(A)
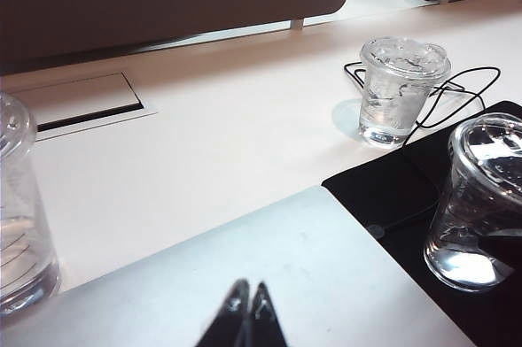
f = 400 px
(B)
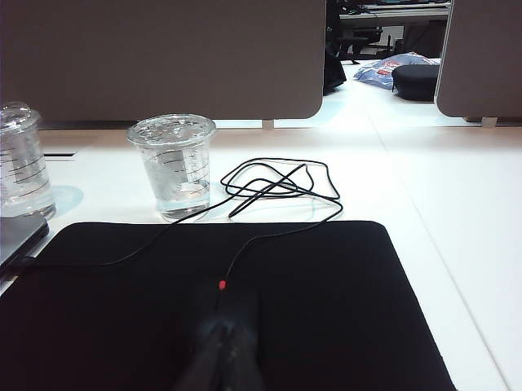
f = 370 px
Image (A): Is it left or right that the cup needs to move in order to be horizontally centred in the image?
left
